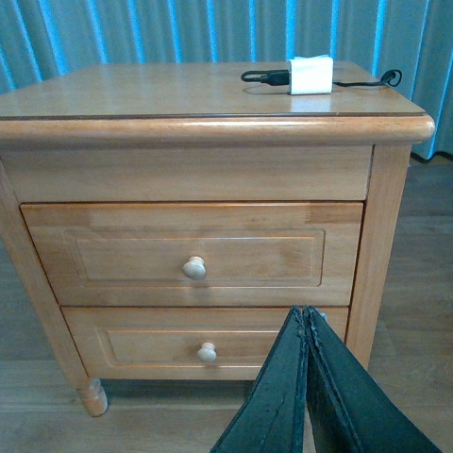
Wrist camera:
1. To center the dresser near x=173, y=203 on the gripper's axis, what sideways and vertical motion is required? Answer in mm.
It's 104 mm left and 104 mm down.
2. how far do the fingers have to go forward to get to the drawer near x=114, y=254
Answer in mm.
282 mm ahead.
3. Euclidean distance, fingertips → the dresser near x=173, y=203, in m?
Around 0.319 m to the dresser near x=173, y=203.
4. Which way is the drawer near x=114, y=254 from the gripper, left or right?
Easy: left.
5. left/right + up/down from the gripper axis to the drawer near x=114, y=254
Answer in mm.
It's 179 mm left and 168 mm down in the gripper's frame.
